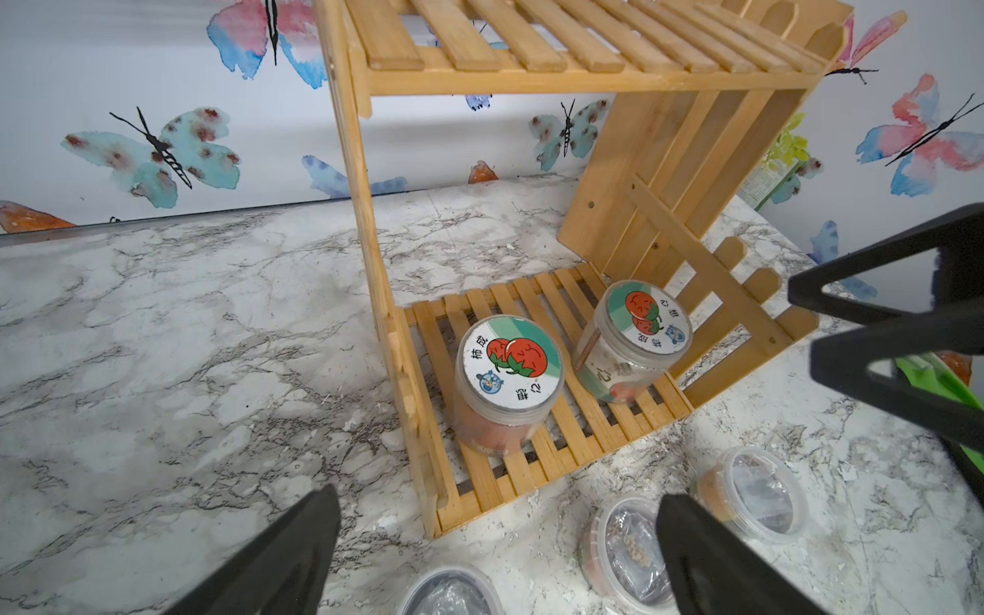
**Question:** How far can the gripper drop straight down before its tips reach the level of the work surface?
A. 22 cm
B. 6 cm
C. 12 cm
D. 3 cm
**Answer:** A. 22 cm

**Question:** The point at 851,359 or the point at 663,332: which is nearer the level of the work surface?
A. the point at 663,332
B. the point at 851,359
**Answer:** A. the point at 663,332

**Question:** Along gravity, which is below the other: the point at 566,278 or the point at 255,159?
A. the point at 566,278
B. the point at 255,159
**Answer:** A. the point at 566,278

